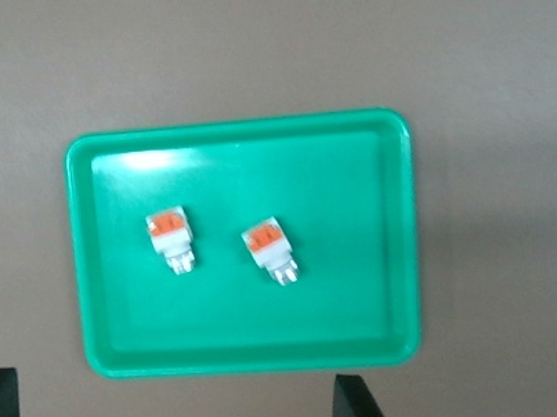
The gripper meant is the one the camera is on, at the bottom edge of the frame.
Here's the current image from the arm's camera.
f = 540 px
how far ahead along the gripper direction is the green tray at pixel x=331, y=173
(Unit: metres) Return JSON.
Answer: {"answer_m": 0.382}
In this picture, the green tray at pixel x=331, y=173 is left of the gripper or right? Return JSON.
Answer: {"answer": "right"}
